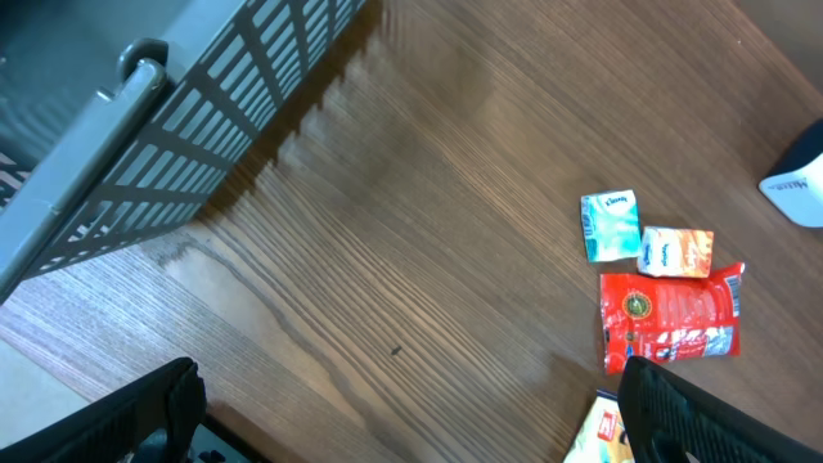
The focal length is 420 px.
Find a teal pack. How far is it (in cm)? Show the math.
Location: (607, 207)
Opposite edges: (607, 193), (615, 259)
Apparent size = sqrt((615 - 607)^2 + (259 - 193)^2) = 66 px
Physical size: about 7.0 cm
Distance = focal length * physical size / apparent size = 420 * 7.0 / 66 = 44.5 cm
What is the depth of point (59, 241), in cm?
19.5
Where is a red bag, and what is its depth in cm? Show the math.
Location: (670, 317)
Opposite edges: (603, 324), (739, 313)
Apparent size = sqrt((739 - 603)^2 + (324 - 313)^2) = 136 px
Physical size: about 14.3 cm
Distance = focal length * physical size / apparent size = 420 * 14.3 / 136 = 44.2 cm
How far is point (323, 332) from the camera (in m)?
0.431
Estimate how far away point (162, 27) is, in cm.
40.2
